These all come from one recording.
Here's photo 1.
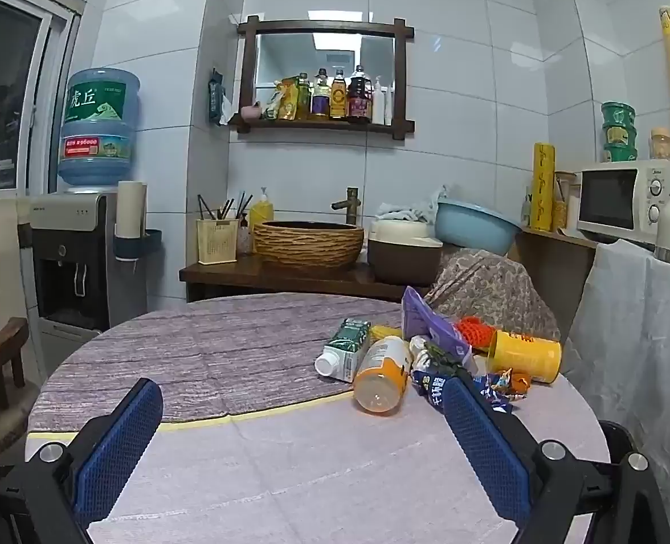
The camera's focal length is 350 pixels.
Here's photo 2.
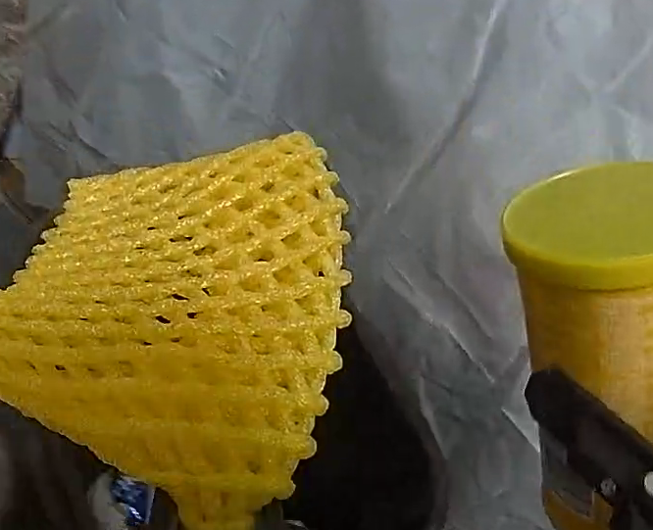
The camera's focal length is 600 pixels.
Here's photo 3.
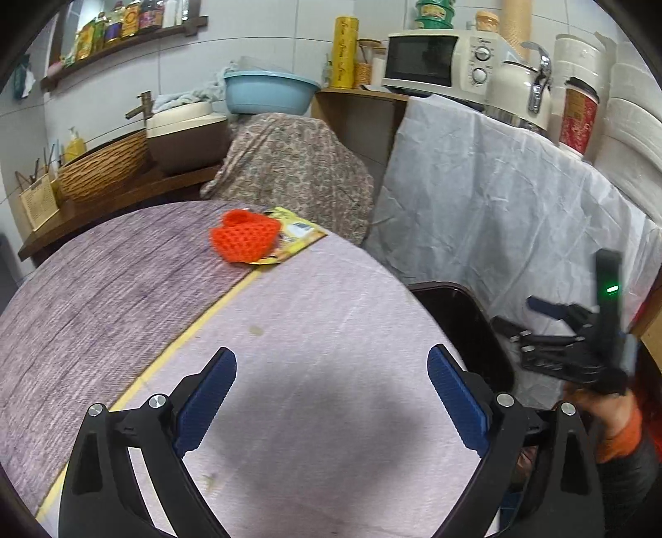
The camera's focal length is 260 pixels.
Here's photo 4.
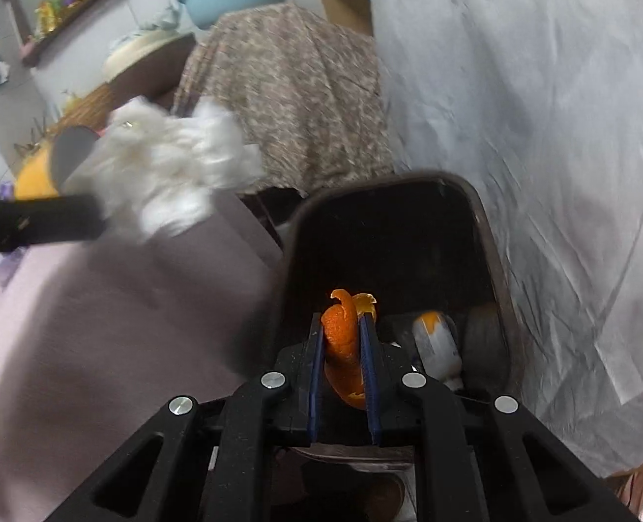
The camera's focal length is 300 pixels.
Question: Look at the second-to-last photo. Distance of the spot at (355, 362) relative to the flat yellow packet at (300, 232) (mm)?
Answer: About 193 millimeters

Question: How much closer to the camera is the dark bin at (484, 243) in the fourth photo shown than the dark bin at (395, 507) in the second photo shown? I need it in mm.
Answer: 128 millimeters

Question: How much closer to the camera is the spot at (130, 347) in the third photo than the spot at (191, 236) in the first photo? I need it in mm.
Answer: 938 millimeters

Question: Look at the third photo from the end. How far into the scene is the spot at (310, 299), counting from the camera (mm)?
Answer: About 114 millimeters

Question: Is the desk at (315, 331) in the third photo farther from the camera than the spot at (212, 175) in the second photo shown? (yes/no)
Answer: Yes

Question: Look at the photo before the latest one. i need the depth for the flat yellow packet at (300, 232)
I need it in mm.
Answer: About 334 millimeters

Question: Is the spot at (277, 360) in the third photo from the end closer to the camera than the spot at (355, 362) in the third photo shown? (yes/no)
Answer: Yes

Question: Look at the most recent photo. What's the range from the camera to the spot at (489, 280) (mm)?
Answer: About 226 millimeters

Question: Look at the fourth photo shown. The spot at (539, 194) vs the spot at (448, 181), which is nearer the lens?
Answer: The spot at (539, 194)

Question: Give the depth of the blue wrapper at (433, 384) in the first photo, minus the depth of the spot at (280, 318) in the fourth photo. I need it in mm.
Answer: 135 millimeters

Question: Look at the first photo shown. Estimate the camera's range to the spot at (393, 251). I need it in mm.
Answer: About 1008 millimeters

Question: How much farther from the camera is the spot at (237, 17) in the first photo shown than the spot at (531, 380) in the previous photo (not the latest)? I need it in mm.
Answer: 851 millimeters

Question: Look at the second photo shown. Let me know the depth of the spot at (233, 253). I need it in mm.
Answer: About 113 millimeters

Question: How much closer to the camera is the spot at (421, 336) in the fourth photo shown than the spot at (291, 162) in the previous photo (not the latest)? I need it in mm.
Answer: 240 millimeters

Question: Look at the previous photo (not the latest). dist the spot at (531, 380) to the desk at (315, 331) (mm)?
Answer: About 502 millimeters

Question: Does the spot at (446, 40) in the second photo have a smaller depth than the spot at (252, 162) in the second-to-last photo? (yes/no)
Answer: Yes

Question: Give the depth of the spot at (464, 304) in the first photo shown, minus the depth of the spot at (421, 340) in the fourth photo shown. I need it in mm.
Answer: 573 millimeters

